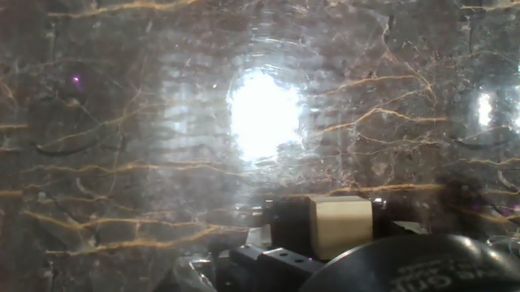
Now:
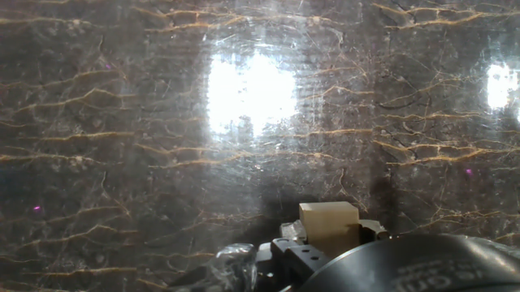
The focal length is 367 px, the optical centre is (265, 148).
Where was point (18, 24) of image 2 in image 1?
out of view
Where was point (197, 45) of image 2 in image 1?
[135, 40]
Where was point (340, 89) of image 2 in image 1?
[386, 114]
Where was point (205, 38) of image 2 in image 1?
[149, 28]
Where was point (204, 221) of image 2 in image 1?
out of view
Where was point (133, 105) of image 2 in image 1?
[23, 142]
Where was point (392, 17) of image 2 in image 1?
out of view
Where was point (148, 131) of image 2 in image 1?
[47, 189]
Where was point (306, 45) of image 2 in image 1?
[326, 39]
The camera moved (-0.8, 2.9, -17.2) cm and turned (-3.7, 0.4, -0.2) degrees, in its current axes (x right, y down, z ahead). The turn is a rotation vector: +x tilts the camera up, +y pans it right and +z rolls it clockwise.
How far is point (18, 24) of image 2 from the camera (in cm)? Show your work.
In image 1: out of view, so can't triangulate
Estimated depth ≈ 39.5 cm
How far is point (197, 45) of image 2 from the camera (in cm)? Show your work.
In image 1: (135, 40)
Lens distortion: small
Without the rotation = (135, 40) rotated by (3.7, -0.4, 0.2) degrees = (130, 13)
Shift in x = 130 - 197 = -67 px
Pixels from centre = 130 - 265 = -135 px
Depth = (focal length · move right - pixels from centre · move ahead) / shift = (367 · (-0.8) - (-135) · (-17.2)) / (-67) = (-293.6 - 2322) / (-67) = -2615.6 / (-67) = 39.0 cm
